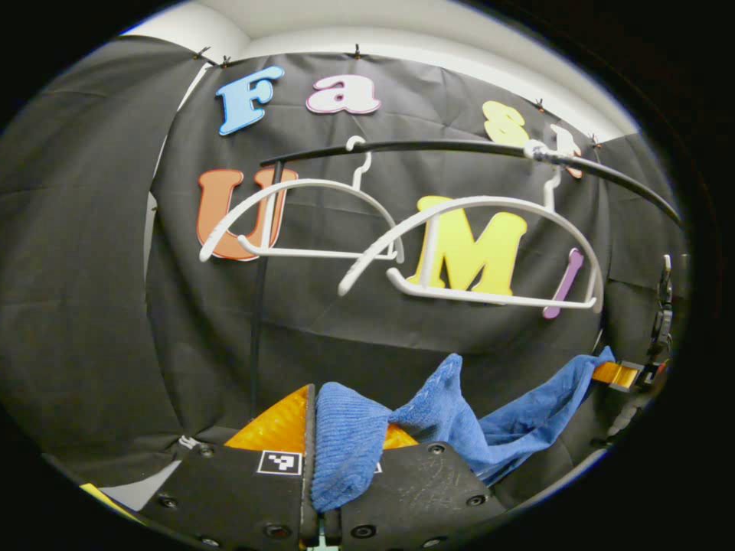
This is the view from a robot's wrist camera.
pixel (221, 253) range from camera	55.4cm.
est. distance the black rail seen at (446, 147) to pixel (308, 332)	56.9cm.
more distant: pixel (486, 398) or the black rail seen at (446, 147)	Pixel (486, 398).
camera range to pixel (383, 347)	63.0cm.
depth of pixel (308, 332)	61.8cm.
pixel (441, 357) depth estimate	64.0cm.
pixel (130, 300) range from camera	44.9cm.
